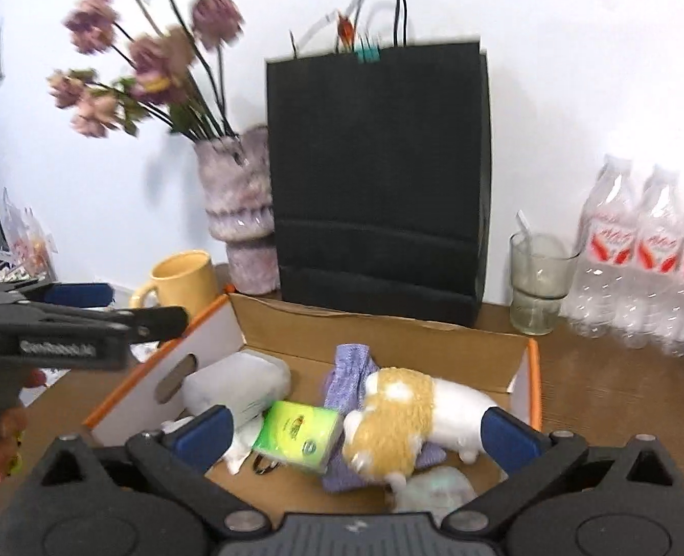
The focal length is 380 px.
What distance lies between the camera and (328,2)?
0.420 meters

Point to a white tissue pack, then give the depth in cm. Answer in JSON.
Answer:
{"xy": [236, 385], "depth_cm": 31.3}

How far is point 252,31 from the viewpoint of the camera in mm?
487

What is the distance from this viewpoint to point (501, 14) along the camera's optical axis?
0.335 meters

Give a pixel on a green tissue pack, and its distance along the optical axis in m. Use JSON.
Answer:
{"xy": [298, 434], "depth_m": 0.281}

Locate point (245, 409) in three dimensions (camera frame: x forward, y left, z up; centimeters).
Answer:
(30.4, 8.4, -11.1)

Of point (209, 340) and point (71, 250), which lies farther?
point (71, 250)

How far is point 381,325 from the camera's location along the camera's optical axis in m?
0.358

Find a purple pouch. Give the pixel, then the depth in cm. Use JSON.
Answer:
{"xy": [350, 361], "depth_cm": 33.9}

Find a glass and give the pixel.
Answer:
(536, 283)

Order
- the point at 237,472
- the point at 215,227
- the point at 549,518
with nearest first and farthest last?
1. the point at 549,518
2. the point at 237,472
3. the point at 215,227

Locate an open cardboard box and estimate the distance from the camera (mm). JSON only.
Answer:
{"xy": [387, 331], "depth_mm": 359}

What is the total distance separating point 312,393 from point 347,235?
0.595 feet

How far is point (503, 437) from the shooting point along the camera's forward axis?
10.4 cm

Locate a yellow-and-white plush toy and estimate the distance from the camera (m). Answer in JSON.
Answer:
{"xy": [408, 412], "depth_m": 0.264}

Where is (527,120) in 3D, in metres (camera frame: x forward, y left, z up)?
(0.382, -0.213, 0.190)

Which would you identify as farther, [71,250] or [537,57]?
[71,250]

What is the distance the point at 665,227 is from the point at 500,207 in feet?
0.696

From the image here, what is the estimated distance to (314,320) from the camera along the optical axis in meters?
0.391

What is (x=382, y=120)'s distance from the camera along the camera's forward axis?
363 mm

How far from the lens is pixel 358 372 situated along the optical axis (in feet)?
1.101

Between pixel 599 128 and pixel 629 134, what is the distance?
38 millimetres

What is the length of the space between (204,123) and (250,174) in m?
0.097
